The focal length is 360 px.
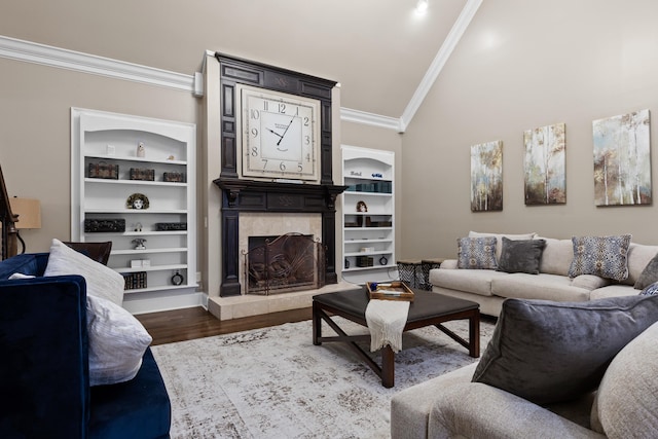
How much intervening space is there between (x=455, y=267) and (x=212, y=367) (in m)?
3.18

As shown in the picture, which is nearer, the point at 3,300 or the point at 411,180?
the point at 3,300

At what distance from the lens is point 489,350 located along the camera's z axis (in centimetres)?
105

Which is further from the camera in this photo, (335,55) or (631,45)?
(335,55)

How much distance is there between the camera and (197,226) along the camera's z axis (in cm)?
476

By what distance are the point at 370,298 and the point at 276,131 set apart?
2.95 metres

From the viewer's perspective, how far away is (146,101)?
4.46 m

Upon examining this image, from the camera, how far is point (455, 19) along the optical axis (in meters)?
5.36

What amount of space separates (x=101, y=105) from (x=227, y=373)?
11.6ft

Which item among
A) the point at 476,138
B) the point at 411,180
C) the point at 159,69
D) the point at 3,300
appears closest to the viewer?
the point at 3,300

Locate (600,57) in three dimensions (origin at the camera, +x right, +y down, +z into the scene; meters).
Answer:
(3.03, -1.81, 4.00)

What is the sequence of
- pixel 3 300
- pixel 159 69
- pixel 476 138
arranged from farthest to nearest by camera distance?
pixel 476 138 → pixel 159 69 → pixel 3 300

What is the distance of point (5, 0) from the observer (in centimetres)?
354

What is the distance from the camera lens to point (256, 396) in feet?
7.16

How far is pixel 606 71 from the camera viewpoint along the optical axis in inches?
156

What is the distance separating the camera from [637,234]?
147 inches

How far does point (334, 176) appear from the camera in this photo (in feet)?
17.7

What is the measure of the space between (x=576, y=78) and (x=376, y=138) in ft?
9.76

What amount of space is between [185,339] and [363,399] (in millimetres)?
1928

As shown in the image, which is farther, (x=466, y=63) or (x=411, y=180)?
(x=411, y=180)

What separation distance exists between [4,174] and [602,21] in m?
6.68

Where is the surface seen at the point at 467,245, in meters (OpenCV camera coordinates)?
(1.75, 0.33, 4.54)

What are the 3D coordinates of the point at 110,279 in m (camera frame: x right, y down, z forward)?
(-1.27, 0.35, 2.09)
